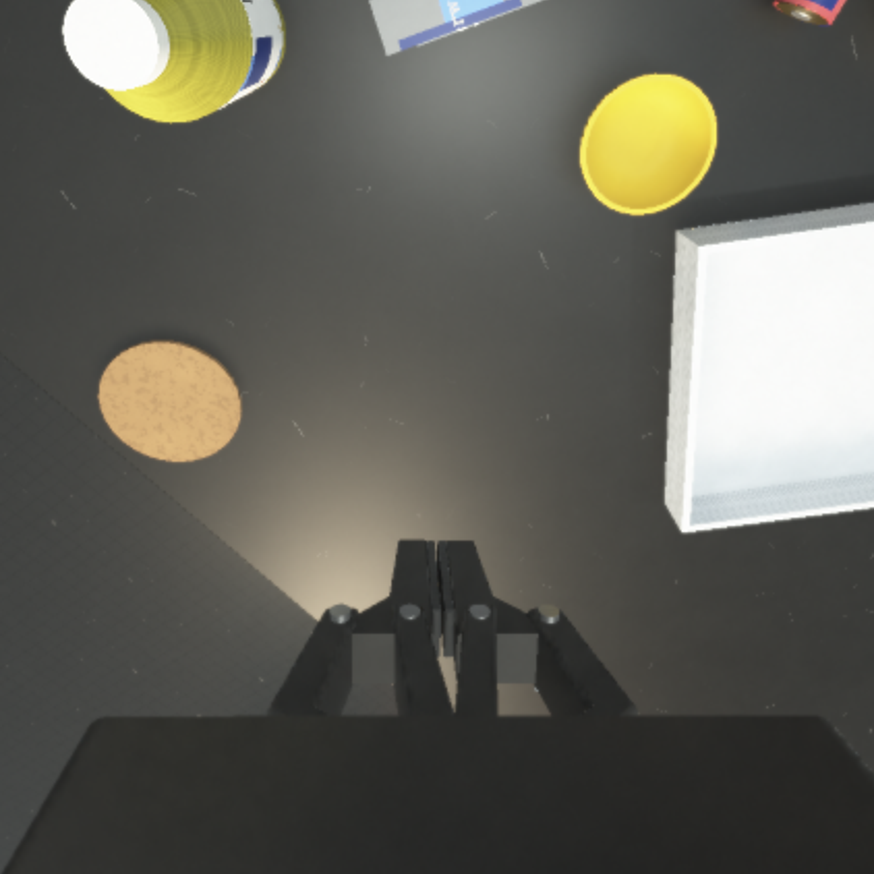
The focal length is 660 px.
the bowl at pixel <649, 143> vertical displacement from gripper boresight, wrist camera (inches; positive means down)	-5
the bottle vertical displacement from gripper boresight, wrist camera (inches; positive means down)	-6
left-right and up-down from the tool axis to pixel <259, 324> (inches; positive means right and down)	-4, 0
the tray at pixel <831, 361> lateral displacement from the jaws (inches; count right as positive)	12
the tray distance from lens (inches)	19
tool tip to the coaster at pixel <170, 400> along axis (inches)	12
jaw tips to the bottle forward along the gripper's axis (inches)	4
